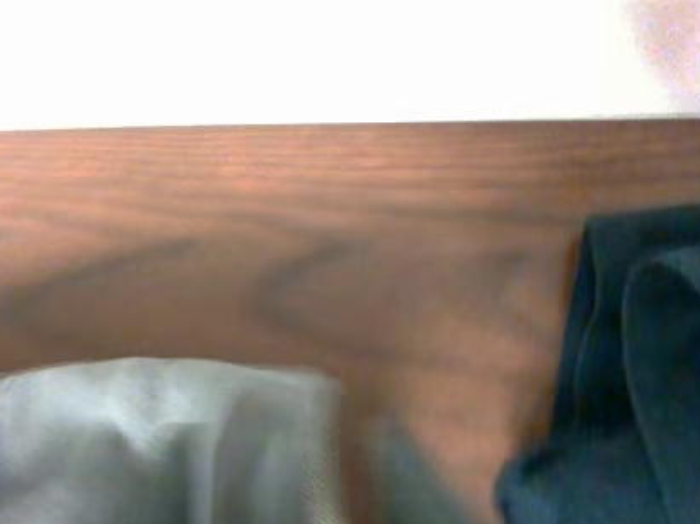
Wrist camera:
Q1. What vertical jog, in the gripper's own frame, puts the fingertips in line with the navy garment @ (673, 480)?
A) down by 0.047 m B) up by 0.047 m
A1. A) down by 0.047 m

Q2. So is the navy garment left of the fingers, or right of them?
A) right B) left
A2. A) right

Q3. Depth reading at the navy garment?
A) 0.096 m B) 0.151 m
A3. B) 0.151 m

